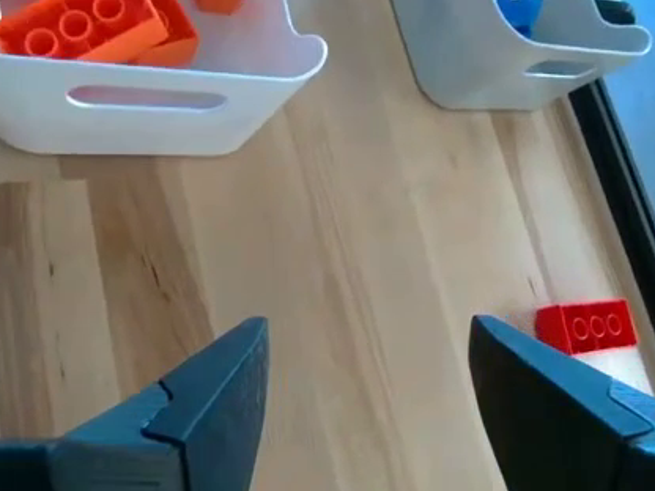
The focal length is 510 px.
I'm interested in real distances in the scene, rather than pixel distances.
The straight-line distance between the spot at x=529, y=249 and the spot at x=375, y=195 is 5 in.
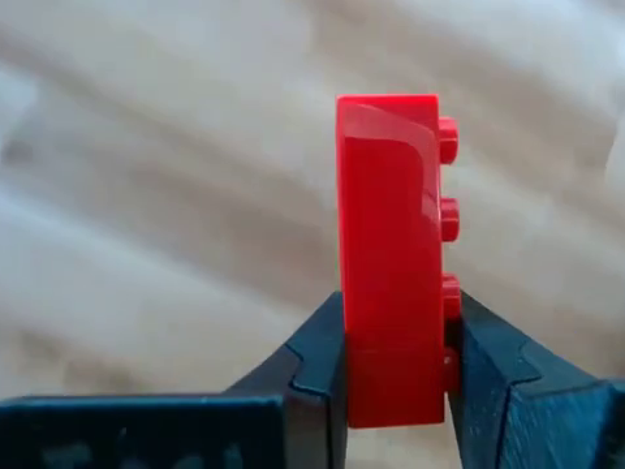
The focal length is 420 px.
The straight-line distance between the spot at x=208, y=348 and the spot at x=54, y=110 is 5 in.
